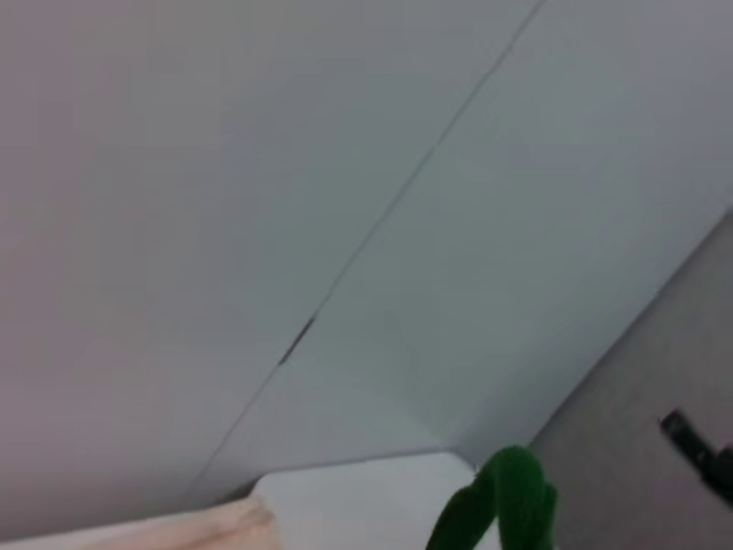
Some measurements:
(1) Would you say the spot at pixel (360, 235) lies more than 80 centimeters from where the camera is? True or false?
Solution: false
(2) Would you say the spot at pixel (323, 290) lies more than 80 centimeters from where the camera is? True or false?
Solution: false
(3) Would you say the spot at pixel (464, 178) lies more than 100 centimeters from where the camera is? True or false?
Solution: false
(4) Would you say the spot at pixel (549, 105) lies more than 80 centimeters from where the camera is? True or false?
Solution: false
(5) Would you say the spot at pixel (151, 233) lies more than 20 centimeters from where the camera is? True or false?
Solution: true
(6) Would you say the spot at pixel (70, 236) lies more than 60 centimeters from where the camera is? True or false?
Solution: false
